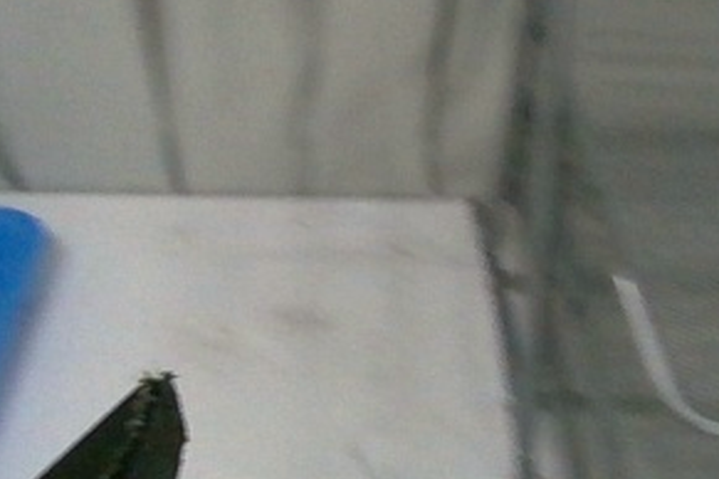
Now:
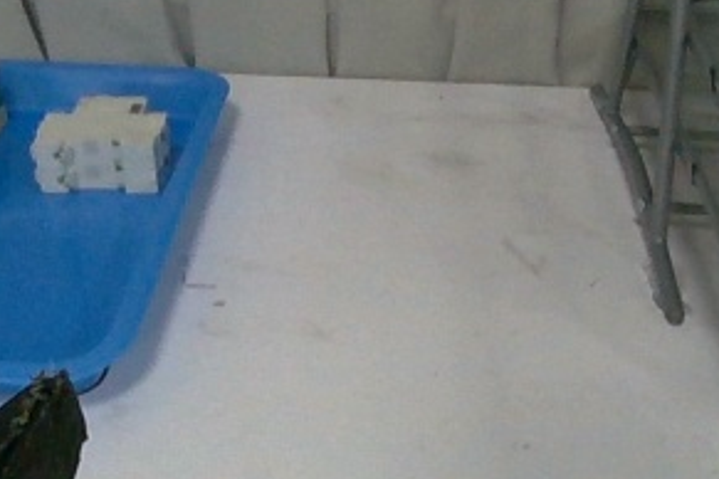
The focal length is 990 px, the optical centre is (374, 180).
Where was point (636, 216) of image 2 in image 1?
[505, 399]
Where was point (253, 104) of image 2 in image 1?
[81, 240]
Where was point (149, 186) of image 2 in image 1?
out of view
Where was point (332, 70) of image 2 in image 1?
[176, 186]
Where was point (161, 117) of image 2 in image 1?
out of view
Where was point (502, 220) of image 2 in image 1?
[352, 412]
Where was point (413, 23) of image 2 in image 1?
[265, 143]
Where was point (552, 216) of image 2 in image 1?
[410, 402]
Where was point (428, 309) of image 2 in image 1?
out of view
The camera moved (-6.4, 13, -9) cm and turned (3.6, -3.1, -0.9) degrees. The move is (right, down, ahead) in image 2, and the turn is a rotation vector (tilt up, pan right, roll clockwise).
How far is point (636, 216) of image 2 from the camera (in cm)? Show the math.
Match in image 1: (505, 399)
Lens distortion: small
With the camera's turn undone = (505, 399) rotated by (-3.6, 3.1, 0.9) degrees = (559, 470)
Disparity in y = 470 − 216 = 254 px
Pixels from centre = 470 − 180 = 290 px
Depth = (focal length × move down − pixels from centre × move ahead) / disparity = (990 × 13 − 290 × (-9)) / 254 = (12870 − (-2610)) / 254 = 15480 / 254 = 60.9 cm
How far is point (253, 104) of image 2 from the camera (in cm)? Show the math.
Match in image 1: (81, 240)
Lens distortion: small
With the camera's turn undone = (81, 240) rotated by (-3.6, 3.1, 0.9) degrees = (136, 297)
Disparity in y = 297 − 104 = 193 px
Pixels from centre = 297 − 180 = 117 px
Depth = (focal length × move down − pixels from centre × move ahead) / disparity = (990 × 13 − 117 × (-9)) / 193 = (12870 − (-1053)) / 193 = 13923 / 193 = 72.1 cm
